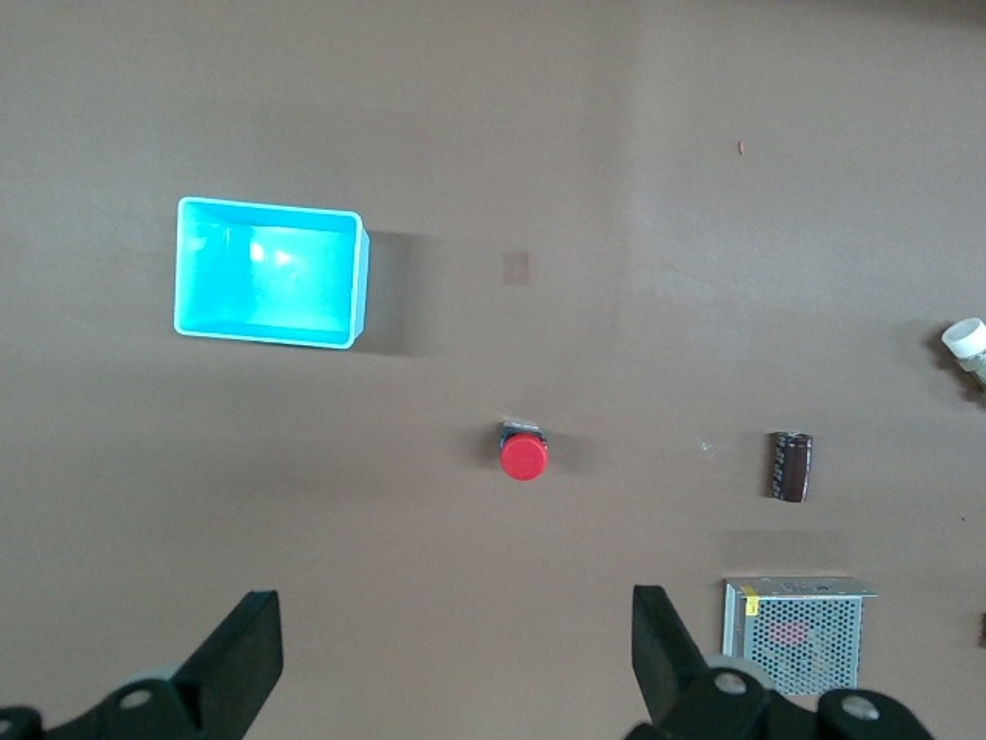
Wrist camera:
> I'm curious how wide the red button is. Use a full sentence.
Edge to edge, the red button spans 3.8 centimetres.
